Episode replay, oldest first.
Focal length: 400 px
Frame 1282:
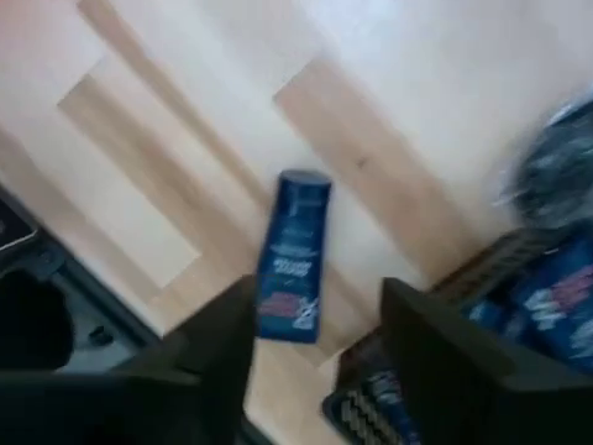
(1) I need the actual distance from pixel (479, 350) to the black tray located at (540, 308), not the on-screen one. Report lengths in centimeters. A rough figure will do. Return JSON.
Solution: {"estimate_cm": 15}
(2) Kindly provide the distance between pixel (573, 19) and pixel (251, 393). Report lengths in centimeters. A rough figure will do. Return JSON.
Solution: {"estimate_cm": 28}
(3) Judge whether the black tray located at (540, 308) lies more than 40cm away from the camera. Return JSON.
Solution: {"estimate": false}
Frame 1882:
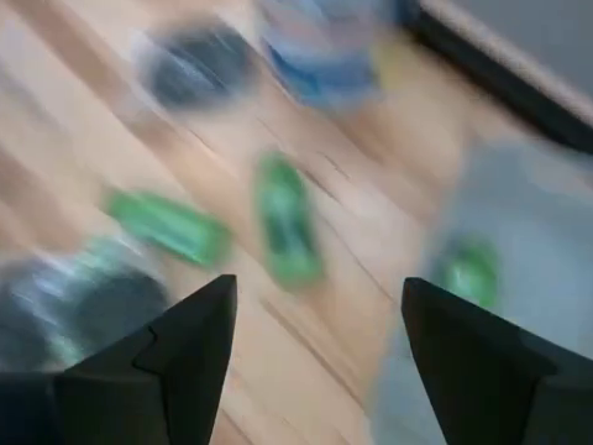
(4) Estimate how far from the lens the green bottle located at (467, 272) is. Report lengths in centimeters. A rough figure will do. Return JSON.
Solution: {"estimate_cm": 28}
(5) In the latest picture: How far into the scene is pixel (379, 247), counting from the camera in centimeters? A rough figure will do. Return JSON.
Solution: {"estimate_cm": 31}
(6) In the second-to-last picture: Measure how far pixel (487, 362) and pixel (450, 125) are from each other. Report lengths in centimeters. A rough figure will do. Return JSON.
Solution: {"estimate_cm": 19}
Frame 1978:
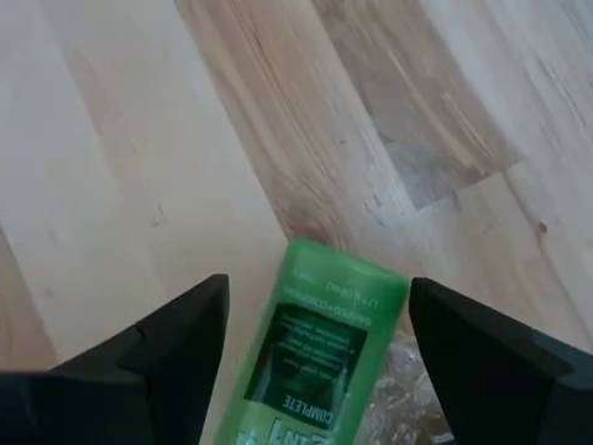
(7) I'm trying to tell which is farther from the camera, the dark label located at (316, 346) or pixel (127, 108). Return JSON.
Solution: {"estimate": "pixel (127, 108)"}
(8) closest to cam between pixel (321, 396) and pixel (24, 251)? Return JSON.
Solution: {"estimate": "pixel (321, 396)"}
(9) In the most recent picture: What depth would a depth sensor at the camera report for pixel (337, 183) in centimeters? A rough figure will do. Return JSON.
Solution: {"estimate_cm": 14}
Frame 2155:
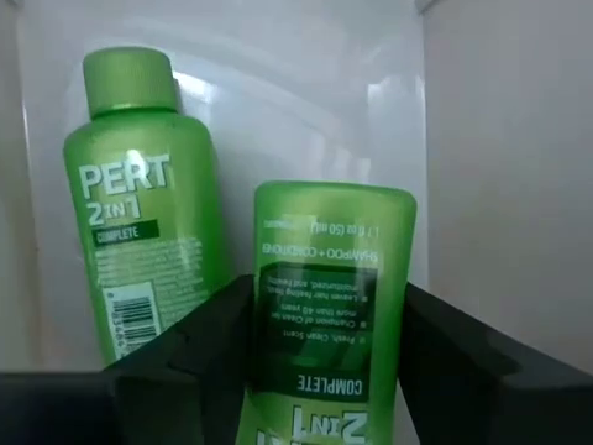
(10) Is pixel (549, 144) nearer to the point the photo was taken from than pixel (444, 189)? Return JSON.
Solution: {"estimate": true}
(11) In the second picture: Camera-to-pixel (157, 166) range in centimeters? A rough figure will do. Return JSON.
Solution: {"estimate_cm": 34}
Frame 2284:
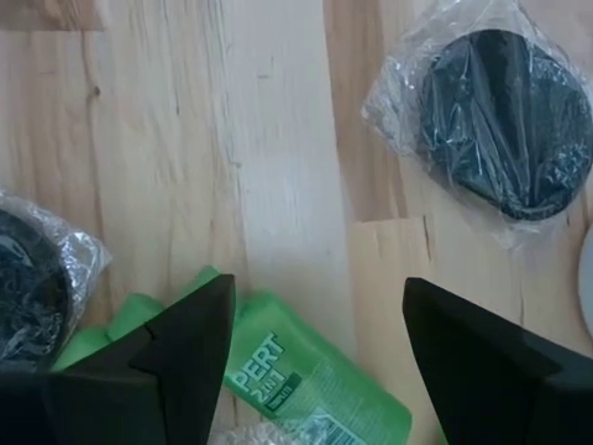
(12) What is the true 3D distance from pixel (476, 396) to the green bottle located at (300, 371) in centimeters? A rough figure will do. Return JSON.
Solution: {"estimate_cm": 8}
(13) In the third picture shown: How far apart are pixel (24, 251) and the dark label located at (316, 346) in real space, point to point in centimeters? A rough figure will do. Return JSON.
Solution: {"estimate_cm": 11}
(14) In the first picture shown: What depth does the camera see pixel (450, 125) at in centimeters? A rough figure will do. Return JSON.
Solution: {"estimate_cm": 22}
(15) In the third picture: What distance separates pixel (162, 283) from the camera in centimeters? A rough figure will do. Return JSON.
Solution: {"estimate_cm": 13}
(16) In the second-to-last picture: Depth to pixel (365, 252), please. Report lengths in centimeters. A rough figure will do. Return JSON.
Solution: {"estimate_cm": 8}
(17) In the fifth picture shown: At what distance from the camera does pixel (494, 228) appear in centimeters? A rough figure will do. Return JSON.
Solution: {"estimate_cm": 19}
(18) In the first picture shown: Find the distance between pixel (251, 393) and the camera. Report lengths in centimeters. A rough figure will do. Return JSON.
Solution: {"estimate_cm": 25}
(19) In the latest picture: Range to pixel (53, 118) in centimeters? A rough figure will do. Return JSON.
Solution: {"estimate_cm": 15}
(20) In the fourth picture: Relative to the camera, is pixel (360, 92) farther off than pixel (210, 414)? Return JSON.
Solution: {"estimate": true}
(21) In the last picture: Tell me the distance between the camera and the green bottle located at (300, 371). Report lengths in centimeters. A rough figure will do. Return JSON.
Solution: {"estimate_cm": 14}
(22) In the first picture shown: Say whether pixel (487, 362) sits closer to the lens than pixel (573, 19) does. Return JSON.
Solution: {"estimate": true}
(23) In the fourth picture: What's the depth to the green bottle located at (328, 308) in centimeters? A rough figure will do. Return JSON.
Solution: {"estimate_cm": 8}
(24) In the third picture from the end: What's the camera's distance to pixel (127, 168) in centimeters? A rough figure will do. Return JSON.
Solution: {"estimate_cm": 14}
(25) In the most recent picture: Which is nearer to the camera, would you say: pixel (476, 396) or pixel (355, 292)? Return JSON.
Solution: {"estimate": "pixel (476, 396)"}
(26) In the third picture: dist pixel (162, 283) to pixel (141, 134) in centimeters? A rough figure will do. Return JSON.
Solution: {"estimate_cm": 5}
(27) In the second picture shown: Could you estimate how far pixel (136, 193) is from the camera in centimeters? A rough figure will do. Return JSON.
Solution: {"estimate_cm": 33}
